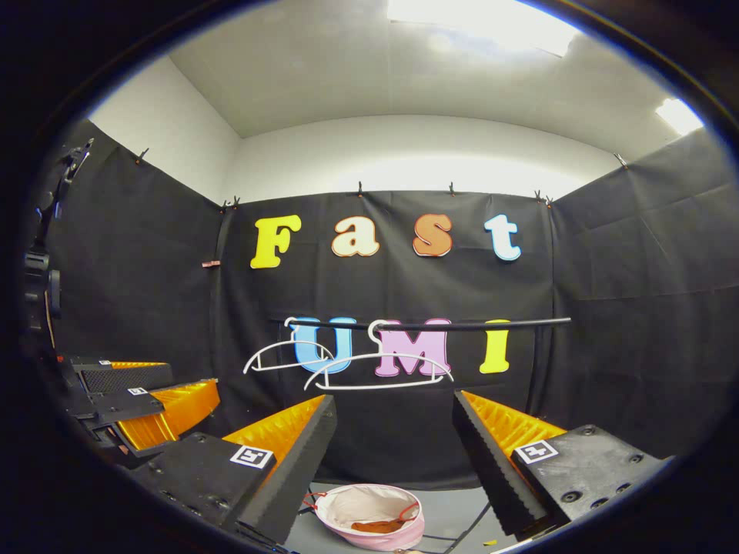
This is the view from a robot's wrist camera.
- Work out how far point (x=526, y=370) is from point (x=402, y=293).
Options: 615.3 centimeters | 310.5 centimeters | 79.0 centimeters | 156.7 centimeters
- 79.0 centimeters
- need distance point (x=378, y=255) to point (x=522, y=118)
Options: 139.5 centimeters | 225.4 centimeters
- 225.4 centimeters
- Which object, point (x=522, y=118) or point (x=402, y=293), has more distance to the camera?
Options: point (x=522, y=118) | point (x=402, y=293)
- point (x=522, y=118)
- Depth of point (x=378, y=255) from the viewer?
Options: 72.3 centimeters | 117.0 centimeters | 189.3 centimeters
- 117.0 centimeters
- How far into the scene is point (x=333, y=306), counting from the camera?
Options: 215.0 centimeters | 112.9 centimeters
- 112.9 centimeters
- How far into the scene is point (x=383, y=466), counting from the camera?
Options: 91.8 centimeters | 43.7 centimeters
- 91.8 centimeters
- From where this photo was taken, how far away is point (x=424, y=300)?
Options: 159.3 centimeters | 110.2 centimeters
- 110.2 centimeters
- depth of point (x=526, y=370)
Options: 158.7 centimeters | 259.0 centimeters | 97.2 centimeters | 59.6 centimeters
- 97.2 centimeters
